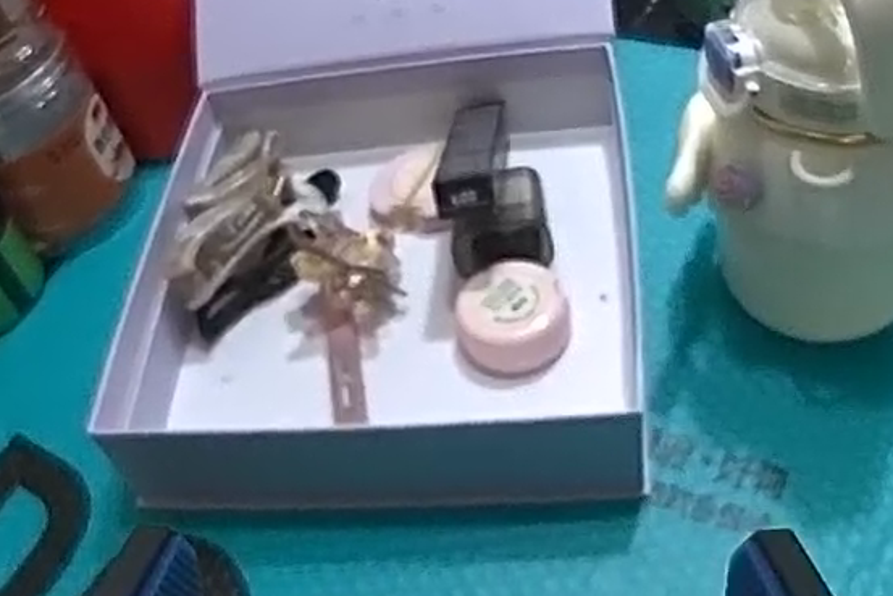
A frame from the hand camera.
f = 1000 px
With the gripper opened to 8 cm, will the round pink compact at (x=515, y=322) fit between the fingers? Answer yes or no. -> Yes.
If I'm looking through this camera, how far away is the round pink compact at (x=515, y=322) in centimetres? Leave out the unit. -> 42.0
